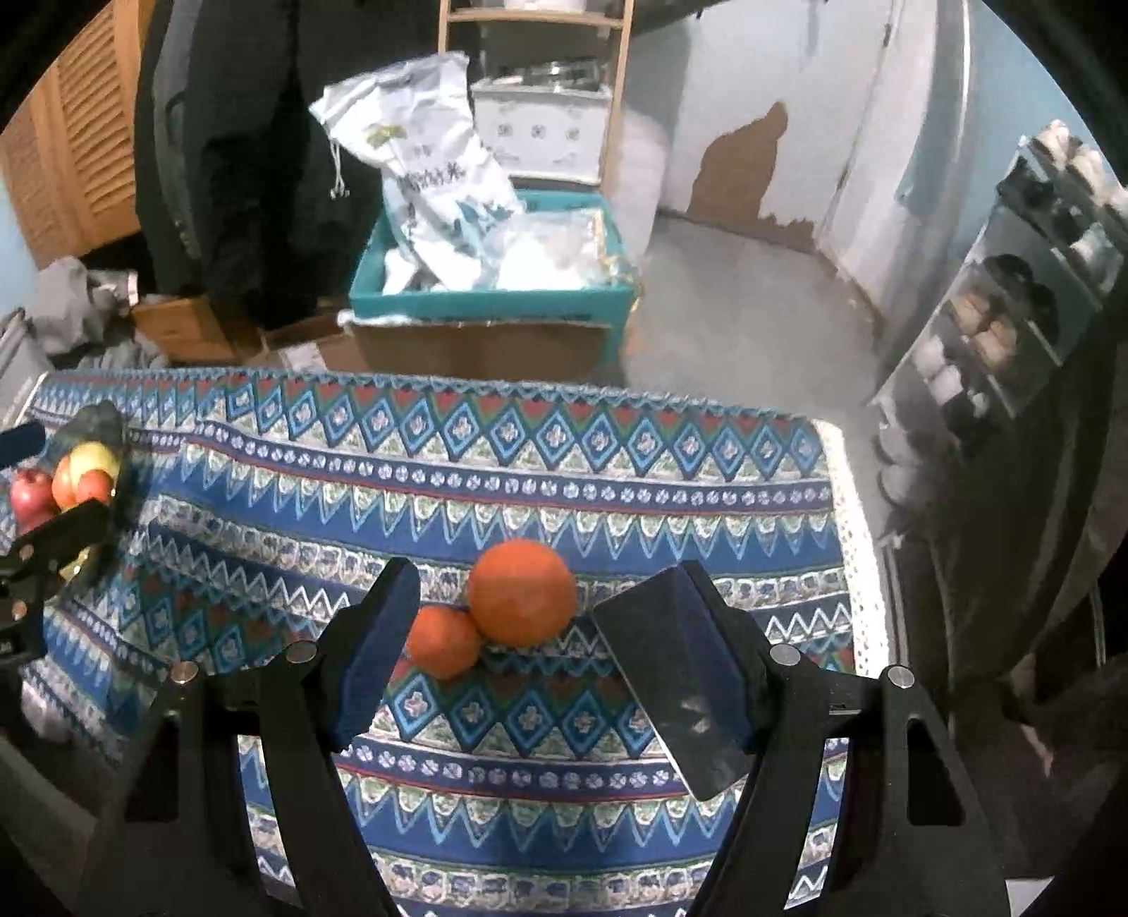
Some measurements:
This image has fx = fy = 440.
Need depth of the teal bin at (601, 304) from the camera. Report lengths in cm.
50.2 centimetres.
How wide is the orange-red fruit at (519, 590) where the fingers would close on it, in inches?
2.5 inches.
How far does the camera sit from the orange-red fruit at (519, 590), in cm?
23.7 centimetres.
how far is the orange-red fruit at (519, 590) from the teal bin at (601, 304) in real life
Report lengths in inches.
15.0 inches.
